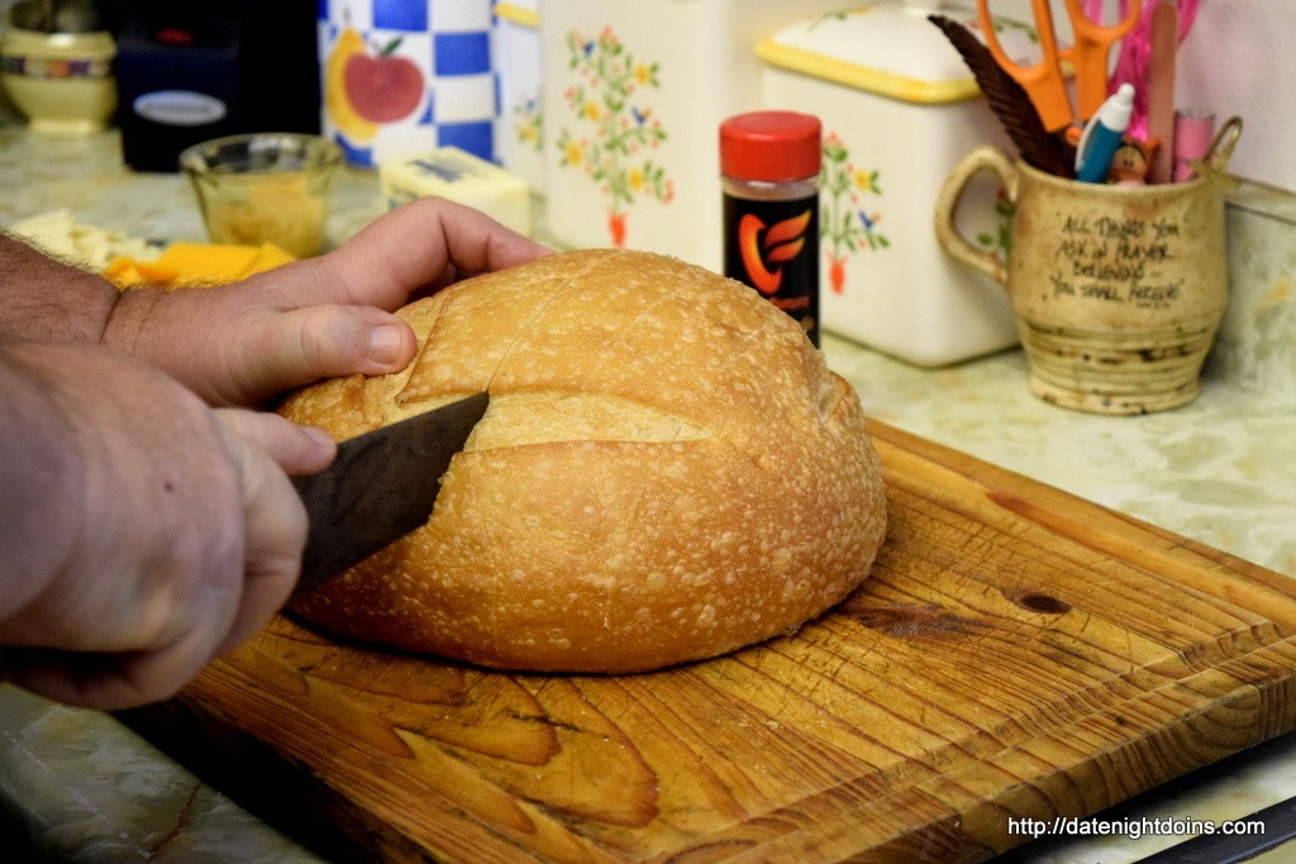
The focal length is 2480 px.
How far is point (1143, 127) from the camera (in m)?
1.18
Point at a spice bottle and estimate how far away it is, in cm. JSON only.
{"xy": [772, 208], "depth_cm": 117.7}
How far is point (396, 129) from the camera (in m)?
1.59
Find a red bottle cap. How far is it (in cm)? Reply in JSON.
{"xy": [770, 146], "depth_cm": 115.8}
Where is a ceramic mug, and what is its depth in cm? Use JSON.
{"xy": [1104, 281], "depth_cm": 118.3}
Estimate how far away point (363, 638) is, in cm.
99.0
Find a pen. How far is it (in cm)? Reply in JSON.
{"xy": [1102, 137], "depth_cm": 115.6}
